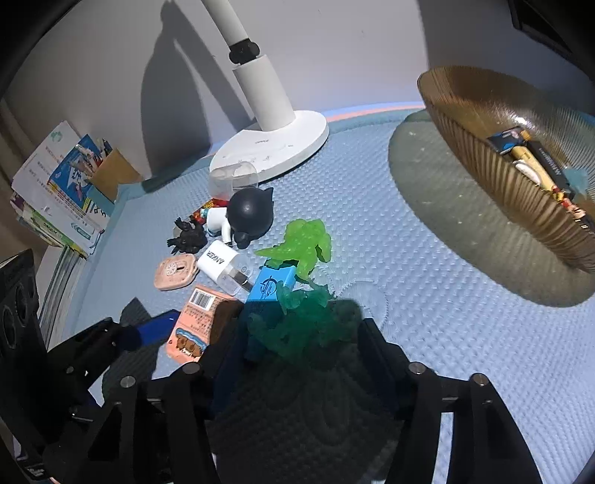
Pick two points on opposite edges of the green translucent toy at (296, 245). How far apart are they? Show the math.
True size ~ 2.9 cm
Edge pixels: (285, 232), (314, 267)
Apparent size = sqrt((314 - 285)**2 + (267 - 232)**2) = 45 px
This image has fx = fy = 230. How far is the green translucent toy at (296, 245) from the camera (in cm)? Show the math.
Distance = focal length * true size / apparent size = 230 * 2.9 / 45 = 14.8 cm
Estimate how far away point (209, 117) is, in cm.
31.7
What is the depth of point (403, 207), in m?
0.158
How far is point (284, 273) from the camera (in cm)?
14.8
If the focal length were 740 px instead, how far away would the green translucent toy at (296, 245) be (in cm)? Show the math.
Distance = focal length * true size / apparent size = 740 * 2.9 / 45 = 47.7 cm
